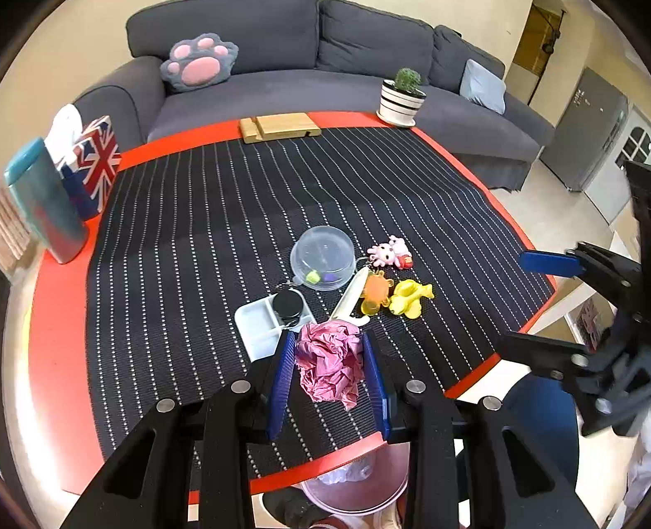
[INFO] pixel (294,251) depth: 23 cm
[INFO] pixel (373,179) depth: 34 cm
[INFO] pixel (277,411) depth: 7 cm
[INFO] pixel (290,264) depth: 24 cm
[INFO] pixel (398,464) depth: 37 cm
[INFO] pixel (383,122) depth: 48 cm
